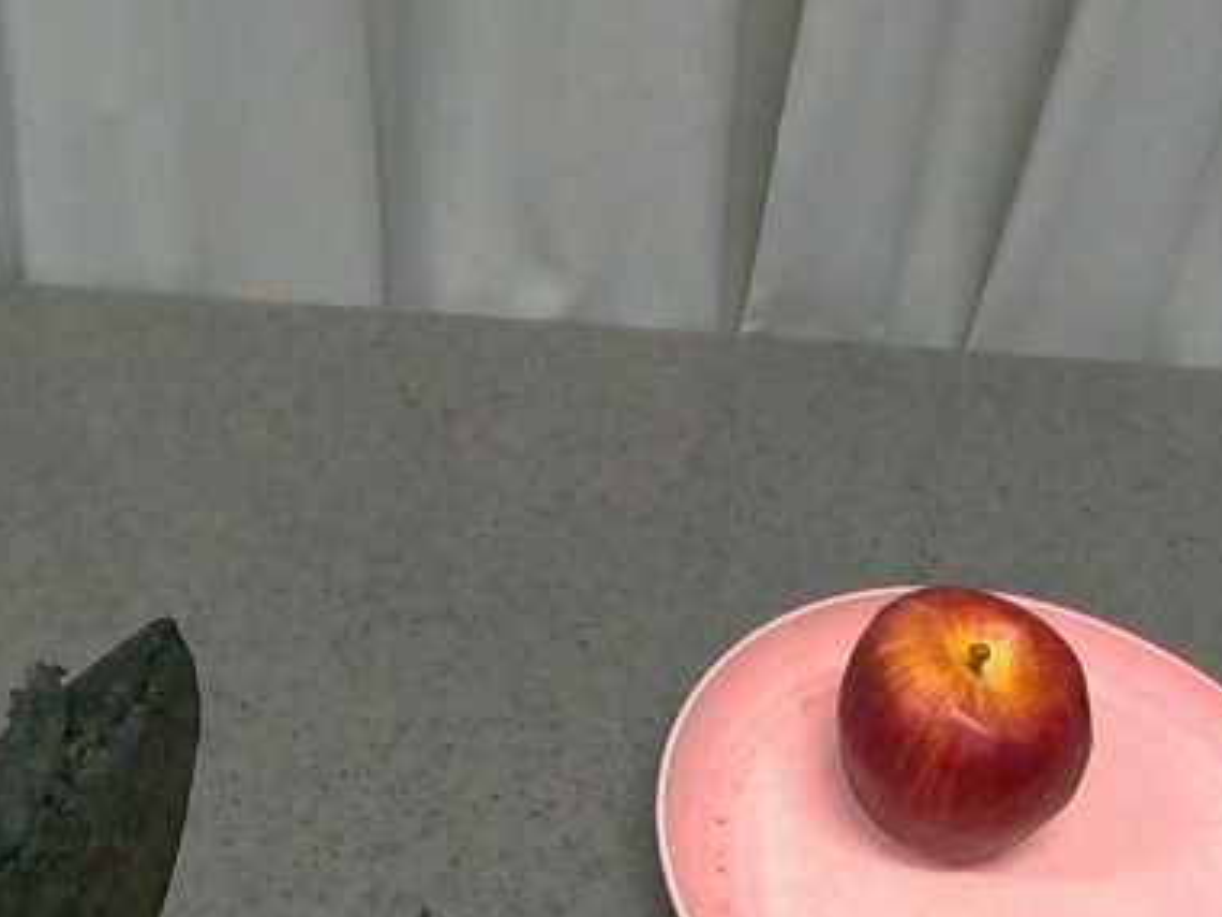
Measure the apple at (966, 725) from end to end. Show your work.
Actual size ≈ 8.4 cm
Endpoints: (966, 590), (966, 863)
Size in the image = 863 − 590 = 273 px
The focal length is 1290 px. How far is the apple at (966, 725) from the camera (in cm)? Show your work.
Depth = focal length × actual size ÷ size in the image = 1290 × 8.4 ÷ 273 = 39.7 cm
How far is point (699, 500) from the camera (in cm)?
58.8
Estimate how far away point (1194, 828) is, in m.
0.43
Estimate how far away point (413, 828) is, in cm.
42.3
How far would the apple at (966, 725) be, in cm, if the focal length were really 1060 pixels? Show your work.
Depth = focal length × actual size ÷ size in the image = 1060 × 8.4 ÷ 273 = 32.6 cm
